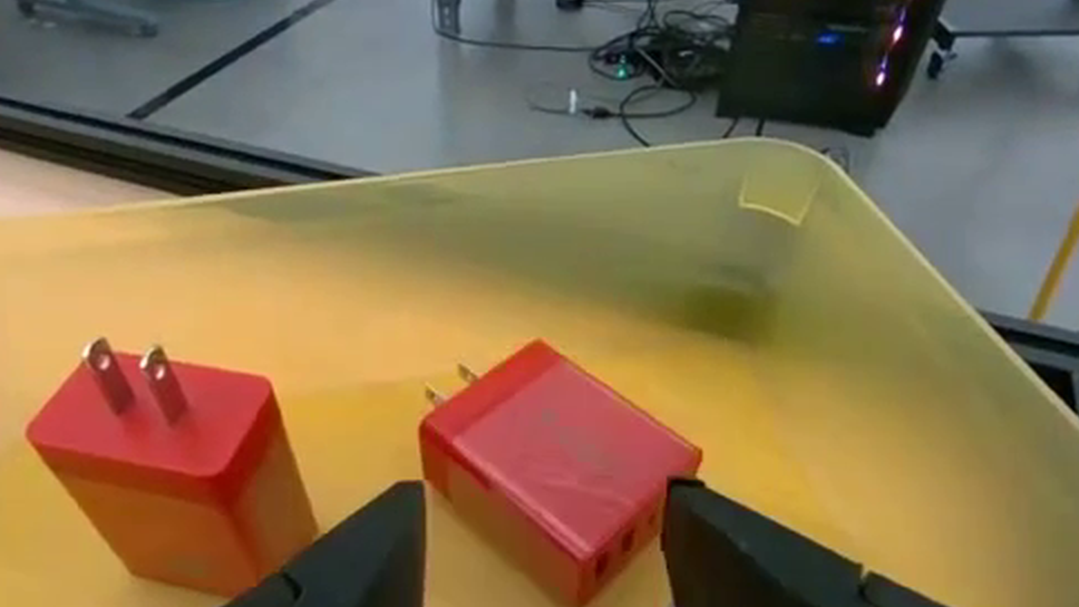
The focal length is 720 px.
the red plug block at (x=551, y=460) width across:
6.0 cm
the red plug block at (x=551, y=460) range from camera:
17.2 cm
